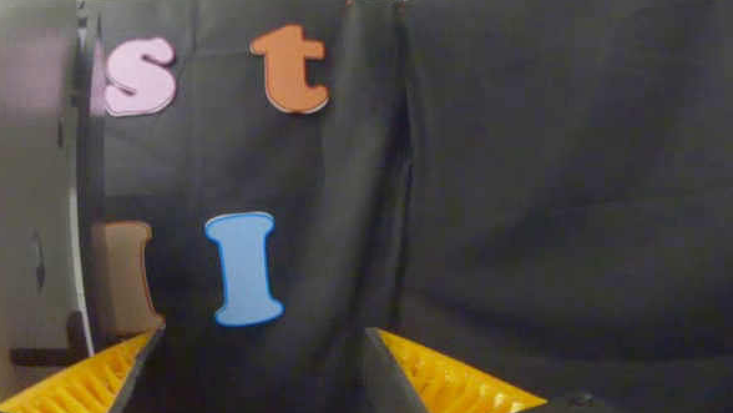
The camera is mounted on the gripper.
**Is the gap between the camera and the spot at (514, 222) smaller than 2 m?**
Yes.

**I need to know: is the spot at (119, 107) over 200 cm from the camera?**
No.

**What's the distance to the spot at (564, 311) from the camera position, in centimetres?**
About 65.6 cm.

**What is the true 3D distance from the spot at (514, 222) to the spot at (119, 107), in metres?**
About 0.909 m.

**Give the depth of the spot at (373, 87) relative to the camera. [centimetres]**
About 98.6 cm.

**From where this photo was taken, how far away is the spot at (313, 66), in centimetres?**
About 95.9 cm.

